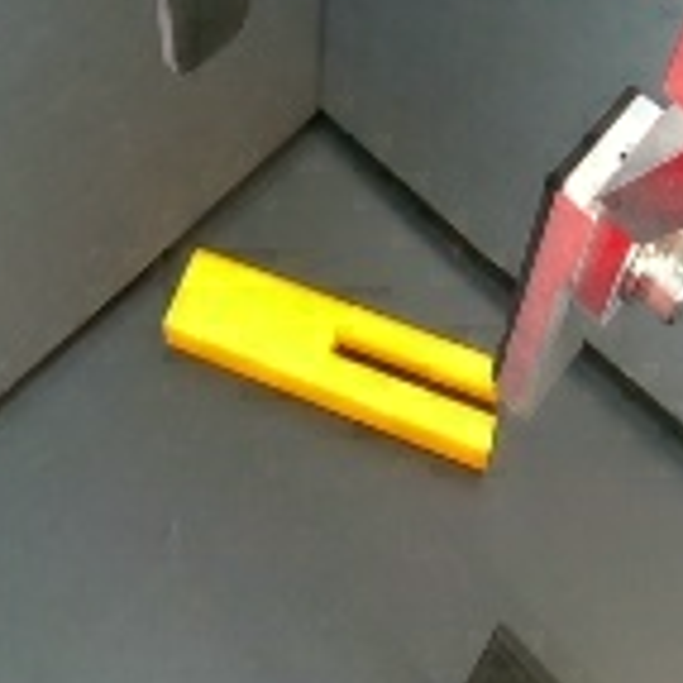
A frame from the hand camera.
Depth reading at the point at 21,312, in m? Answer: 0.327
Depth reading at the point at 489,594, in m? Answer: 0.300
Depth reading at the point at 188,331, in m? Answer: 0.336
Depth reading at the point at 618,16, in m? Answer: 0.340
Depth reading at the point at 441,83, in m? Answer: 0.378
